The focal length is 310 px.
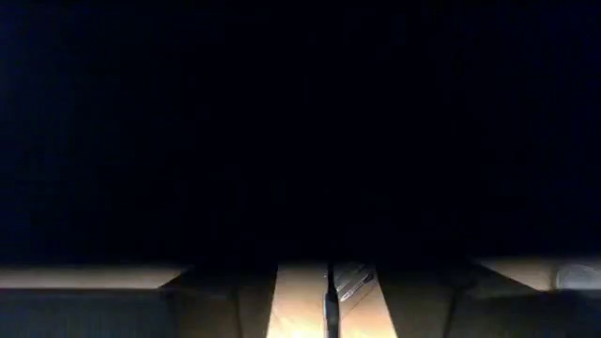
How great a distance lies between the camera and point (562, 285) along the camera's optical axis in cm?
13.1

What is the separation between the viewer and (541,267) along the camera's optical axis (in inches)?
5.39

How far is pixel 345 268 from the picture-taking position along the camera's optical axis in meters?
0.145

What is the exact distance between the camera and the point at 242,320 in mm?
61

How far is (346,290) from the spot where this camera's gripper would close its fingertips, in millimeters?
50

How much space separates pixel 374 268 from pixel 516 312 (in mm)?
101

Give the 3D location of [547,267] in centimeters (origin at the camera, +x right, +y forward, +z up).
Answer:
(11.0, 13.6, -4.3)

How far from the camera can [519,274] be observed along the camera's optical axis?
13.6cm

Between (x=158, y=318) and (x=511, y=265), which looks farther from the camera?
(x=511, y=265)

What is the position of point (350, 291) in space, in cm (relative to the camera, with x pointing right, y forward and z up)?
(2.2, 14.2, -5.6)

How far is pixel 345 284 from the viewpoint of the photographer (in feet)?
0.470

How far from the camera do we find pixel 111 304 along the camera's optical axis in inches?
1.37

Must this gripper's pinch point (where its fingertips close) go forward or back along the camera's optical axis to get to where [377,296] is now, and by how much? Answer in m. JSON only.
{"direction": "forward", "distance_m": 0.030}

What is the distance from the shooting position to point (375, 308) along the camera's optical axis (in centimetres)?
13.7

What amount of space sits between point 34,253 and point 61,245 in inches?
0.53

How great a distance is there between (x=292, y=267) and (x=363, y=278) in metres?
0.034

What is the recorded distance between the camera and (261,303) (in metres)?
0.073

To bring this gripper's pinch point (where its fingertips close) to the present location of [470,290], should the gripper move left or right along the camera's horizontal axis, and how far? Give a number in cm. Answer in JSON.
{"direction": "right", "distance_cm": 2.2}

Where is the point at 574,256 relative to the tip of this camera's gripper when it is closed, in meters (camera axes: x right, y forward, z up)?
(0.113, 0.028, -0.019)

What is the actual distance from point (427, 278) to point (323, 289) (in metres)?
0.079

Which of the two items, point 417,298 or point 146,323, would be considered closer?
point 146,323

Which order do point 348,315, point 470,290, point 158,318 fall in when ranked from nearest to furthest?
point 158,318 < point 470,290 < point 348,315

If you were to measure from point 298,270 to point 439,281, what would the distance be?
0.290 feet

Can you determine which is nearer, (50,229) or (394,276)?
(394,276)

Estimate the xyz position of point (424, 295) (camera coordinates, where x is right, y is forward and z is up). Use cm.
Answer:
(2.9, 7.2, -2.9)

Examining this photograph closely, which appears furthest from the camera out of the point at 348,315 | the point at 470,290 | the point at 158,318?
the point at 348,315
